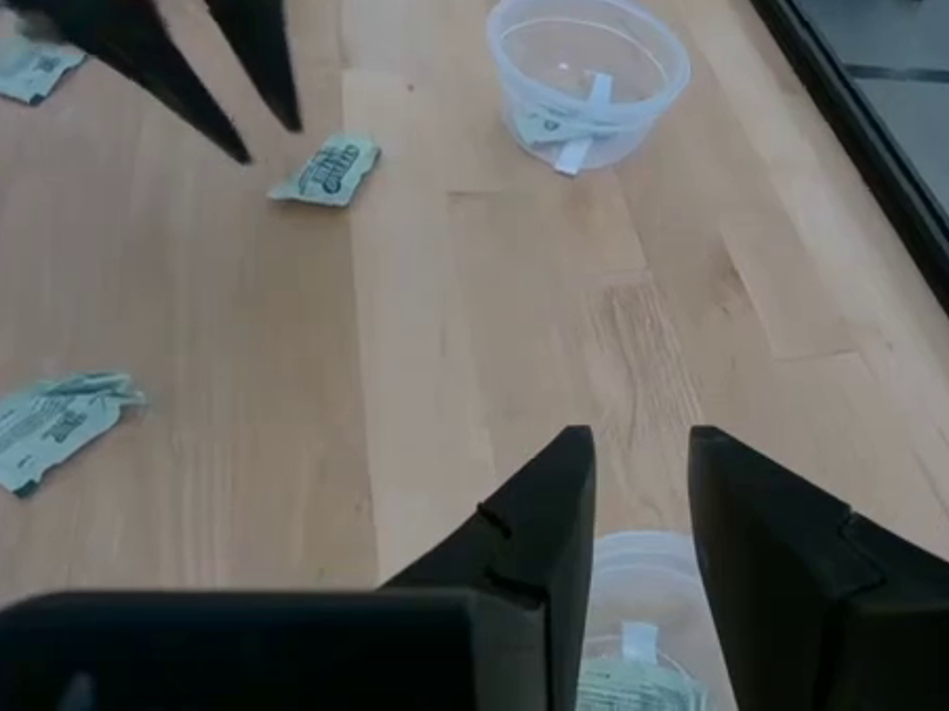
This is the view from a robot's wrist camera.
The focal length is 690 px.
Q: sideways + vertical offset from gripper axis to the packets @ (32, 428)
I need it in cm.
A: Move 19.6 centimetres to the left and 5.5 centimetres down.
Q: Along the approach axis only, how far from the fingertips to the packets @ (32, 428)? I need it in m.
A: Roughly 0.112 metres ahead of the tips.
